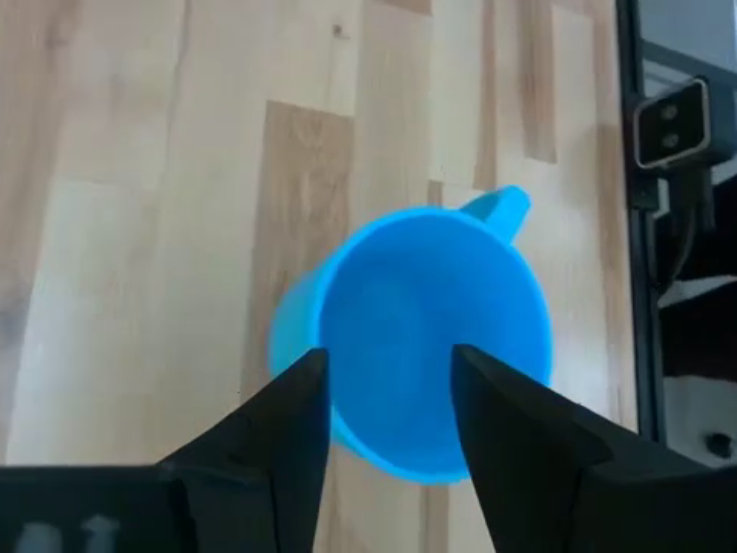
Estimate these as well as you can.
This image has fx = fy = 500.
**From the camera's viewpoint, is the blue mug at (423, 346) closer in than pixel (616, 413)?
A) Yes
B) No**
A

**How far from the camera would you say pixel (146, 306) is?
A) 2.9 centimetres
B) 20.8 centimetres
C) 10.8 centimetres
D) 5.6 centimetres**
B

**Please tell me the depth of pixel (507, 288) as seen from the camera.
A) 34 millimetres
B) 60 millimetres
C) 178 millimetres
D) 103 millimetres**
C

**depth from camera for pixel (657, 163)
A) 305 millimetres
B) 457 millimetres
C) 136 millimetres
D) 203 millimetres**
A

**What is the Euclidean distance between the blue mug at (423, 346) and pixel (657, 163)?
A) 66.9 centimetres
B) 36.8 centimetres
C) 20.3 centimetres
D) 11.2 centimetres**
C

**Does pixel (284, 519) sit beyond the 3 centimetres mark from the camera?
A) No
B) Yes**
B

